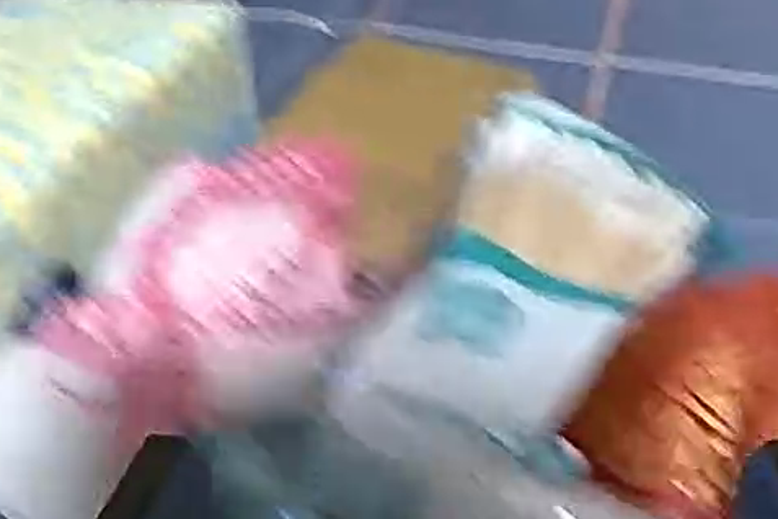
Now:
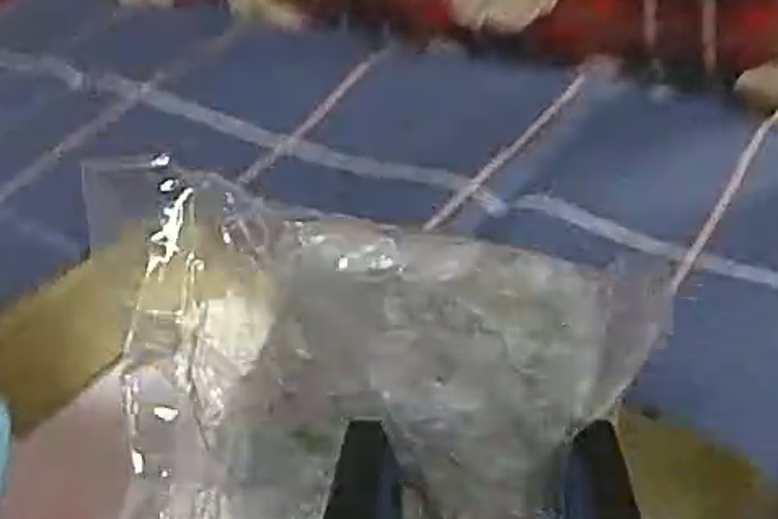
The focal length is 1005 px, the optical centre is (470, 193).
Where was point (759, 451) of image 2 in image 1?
out of view
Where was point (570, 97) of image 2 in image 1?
out of view
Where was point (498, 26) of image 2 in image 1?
out of view
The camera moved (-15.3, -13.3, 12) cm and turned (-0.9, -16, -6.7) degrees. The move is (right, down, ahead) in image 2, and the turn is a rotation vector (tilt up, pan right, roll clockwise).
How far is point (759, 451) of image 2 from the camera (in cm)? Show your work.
Same point in image 1: out of view, so can't triangulate
Depth ≈ 26.7 cm
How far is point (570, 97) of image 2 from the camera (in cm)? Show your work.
Same point in image 1: out of view, so can't triangulate
Depth ≈ 41.7 cm
